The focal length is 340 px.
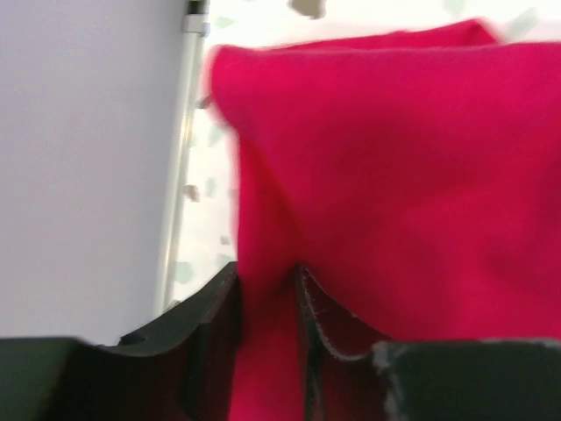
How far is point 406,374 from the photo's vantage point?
0.032 m

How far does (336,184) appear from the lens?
0.127 metres

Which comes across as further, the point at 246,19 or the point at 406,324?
the point at 246,19

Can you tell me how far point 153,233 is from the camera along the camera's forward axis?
23.1 cm

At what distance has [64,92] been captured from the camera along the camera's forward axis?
0.186m

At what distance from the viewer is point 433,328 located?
12.6 centimetres

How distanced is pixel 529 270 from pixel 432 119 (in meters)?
0.059

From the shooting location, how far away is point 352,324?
0.269 feet

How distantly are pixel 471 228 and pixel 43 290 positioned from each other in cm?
23.0

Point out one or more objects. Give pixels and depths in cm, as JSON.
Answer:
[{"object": "metal rail", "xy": [180, 167], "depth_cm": 20.5}]

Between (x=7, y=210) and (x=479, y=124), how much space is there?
22.1 cm

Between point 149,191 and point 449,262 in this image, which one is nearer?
point 449,262

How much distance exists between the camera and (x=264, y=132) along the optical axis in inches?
5.11

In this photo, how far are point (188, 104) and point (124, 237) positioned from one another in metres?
0.107

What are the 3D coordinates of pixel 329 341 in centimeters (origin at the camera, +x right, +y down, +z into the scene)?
(0.9, 2.5, 6.8)

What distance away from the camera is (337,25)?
0.146 m

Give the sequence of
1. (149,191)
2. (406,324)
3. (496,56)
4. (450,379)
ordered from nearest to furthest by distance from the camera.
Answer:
(450,379)
(496,56)
(406,324)
(149,191)

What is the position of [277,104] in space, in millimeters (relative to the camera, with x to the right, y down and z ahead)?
(-3, -40, 126)
